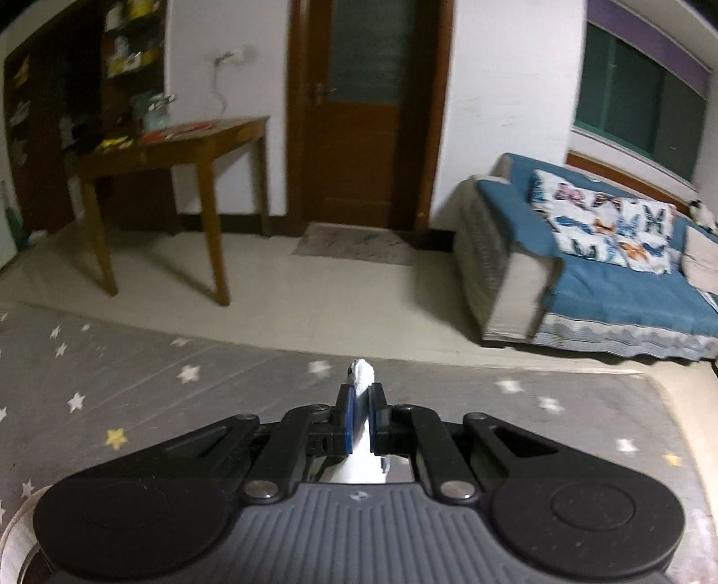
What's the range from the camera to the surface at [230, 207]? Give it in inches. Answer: 78.4 inches
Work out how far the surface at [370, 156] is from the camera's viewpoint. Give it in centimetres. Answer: 194.2 centimetres
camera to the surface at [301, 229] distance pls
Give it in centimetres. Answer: 206.7 centimetres
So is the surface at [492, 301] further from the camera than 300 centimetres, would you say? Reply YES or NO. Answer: NO
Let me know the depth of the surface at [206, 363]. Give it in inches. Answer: 12.7 inches
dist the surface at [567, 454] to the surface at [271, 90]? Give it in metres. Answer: 2.013 metres
